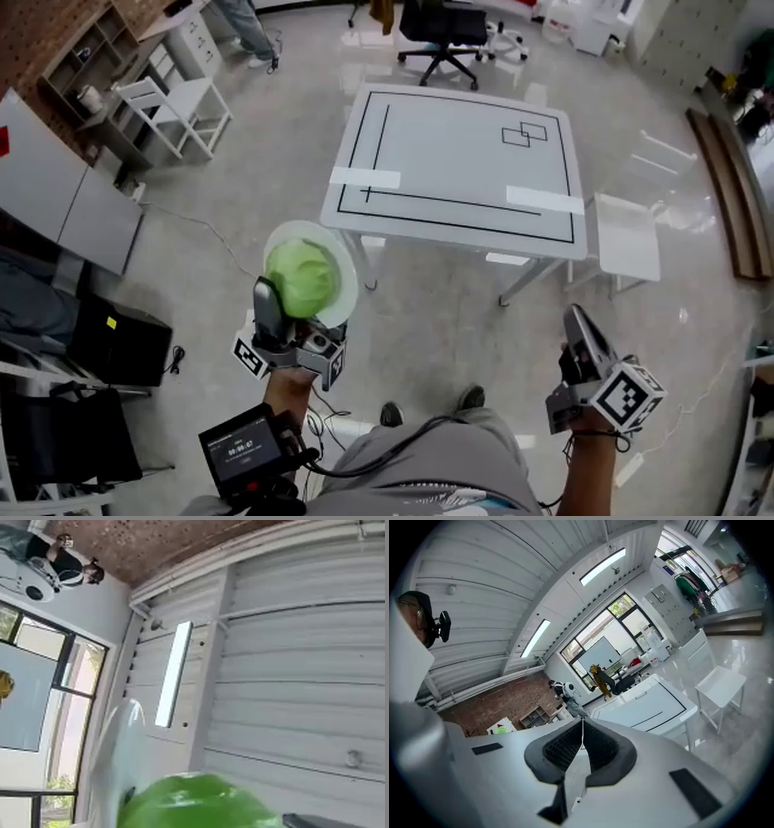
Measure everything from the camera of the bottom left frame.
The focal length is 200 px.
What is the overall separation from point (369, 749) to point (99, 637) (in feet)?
11.928

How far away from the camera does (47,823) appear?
2.313 meters

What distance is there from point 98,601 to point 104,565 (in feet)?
1.998

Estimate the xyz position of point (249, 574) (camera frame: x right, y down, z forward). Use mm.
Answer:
(680, -1253, 2469)

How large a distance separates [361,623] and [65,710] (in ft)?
12.556

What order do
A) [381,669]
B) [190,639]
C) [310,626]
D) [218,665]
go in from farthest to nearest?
[190,639]
[218,665]
[310,626]
[381,669]

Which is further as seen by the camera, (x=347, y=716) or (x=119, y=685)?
(x=119, y=685)

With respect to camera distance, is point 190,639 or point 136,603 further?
point 136,603

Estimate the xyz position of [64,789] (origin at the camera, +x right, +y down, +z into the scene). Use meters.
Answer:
(-2.133, 1.762, 2.652)

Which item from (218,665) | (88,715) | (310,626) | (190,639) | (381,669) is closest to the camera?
(381,669)

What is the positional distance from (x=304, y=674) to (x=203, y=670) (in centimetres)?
94.8

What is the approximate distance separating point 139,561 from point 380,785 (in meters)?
3.779

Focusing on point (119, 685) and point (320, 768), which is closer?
point (320, 768)

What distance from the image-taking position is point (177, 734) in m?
2.233

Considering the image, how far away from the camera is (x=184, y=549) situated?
2.660 meters

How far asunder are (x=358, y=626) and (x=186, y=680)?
184.1 centimetres

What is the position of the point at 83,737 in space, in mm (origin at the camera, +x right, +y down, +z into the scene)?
(-1841, 997, 3060)

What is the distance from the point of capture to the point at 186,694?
2.364 m

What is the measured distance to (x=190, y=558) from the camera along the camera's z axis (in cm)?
273.4

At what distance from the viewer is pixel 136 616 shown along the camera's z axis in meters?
3.611

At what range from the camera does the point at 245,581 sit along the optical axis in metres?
2.464

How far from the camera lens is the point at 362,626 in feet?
4.700

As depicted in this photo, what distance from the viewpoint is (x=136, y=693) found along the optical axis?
3.051 meters
